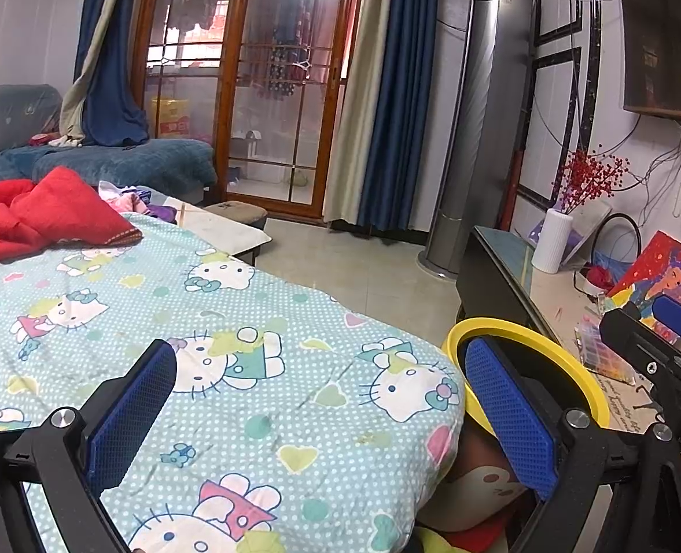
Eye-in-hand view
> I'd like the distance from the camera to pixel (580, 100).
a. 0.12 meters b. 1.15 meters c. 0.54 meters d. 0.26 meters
b
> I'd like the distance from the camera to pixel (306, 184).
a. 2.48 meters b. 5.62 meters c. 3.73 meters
a
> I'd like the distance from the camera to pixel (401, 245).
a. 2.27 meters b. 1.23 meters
a
